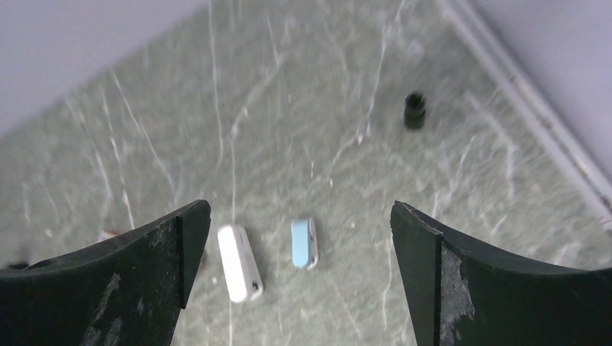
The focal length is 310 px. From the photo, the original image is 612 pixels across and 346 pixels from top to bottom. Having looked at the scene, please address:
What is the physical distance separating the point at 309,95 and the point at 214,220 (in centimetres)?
24.5

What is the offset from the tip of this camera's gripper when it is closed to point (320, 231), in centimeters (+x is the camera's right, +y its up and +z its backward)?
(1.8, -6.5, -29.0)

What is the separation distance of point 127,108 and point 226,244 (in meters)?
0.358

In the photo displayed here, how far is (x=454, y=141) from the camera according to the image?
1.368 ft

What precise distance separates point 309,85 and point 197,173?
232 millimetres

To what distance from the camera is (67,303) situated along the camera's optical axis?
0.212 ft

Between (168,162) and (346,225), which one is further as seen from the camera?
(168,162)

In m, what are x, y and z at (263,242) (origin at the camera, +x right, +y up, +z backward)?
(-0.071, -0.104, -0.458)

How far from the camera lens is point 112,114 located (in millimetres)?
598

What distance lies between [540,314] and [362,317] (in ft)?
1.242

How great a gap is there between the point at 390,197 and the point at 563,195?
0.662 ft

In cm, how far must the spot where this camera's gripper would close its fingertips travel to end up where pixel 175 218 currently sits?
5.5

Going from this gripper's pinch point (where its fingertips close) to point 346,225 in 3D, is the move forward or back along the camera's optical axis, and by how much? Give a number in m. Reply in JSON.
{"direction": "forward", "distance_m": 0.281}

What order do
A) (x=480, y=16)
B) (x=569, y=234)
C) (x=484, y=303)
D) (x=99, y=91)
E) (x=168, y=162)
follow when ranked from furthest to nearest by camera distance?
1. (x=99, y=91)
2. (x=168, y=162)
3. (x=480, y=16)
4. (x=569, y=234)
5. (x=484, y=303)

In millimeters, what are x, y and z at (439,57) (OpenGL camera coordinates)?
(185, 165, -448)

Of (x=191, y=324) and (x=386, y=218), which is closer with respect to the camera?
(x=386, y=218)

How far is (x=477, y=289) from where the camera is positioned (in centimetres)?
7.3

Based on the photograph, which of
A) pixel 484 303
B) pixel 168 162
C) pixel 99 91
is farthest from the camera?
pixel 99 91

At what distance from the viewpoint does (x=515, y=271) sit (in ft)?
0.202

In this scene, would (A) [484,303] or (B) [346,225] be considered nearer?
(A) [484,303]

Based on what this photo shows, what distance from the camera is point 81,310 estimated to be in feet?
0.225

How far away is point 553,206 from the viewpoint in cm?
37.0

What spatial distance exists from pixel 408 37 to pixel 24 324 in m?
0.511

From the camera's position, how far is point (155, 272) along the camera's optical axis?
0.330ft

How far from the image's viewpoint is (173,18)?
597 mm

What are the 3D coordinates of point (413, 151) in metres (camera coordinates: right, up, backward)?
(0.140, 0.028, -0.429)

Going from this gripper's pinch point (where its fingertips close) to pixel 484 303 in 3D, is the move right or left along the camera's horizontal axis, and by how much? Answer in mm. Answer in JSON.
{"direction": "right", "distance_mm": 45}
